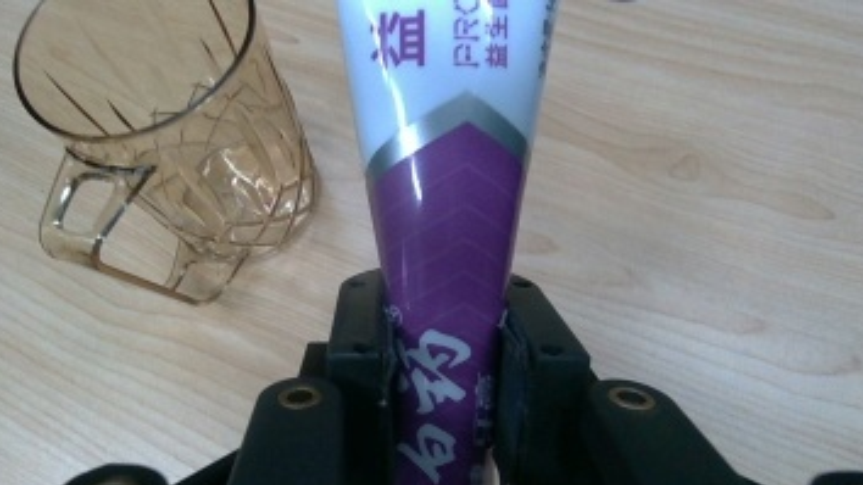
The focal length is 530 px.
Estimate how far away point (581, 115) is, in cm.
24.7
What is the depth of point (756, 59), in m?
0.245
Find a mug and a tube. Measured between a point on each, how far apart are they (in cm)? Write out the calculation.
Mug: at (147, 79), depth ≈ 21.4 cm
Tube: at (444, 57), depth ≈ 7.4 cm
Difference in the image plane ≈ 11.7 cm
Depth difference = 21.4 - 7.4 = 14.0 cm
Straight-line distance = sqrt(difference in the image plane^2 + depth difference^2) = sqrt(11.7^2 + 14.0^2) = 18.2 cm
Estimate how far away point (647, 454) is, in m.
0.060
